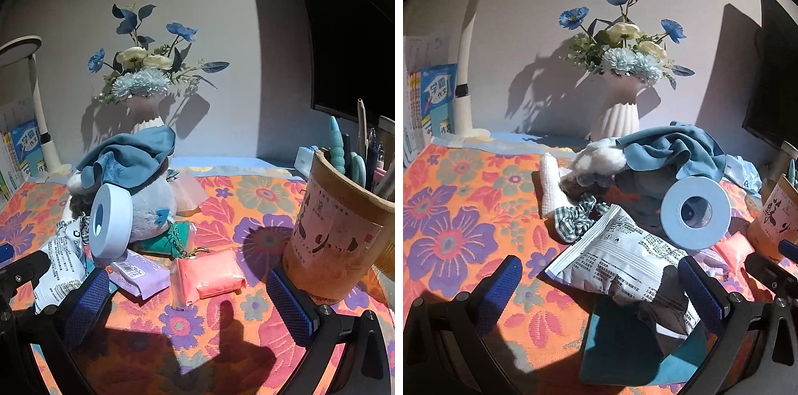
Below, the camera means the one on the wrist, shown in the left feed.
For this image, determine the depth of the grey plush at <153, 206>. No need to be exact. 0.16 meters
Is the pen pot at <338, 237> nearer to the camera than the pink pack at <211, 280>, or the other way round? The pen pot
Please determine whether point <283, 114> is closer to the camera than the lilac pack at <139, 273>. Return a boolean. False
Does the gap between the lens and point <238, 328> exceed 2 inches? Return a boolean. True
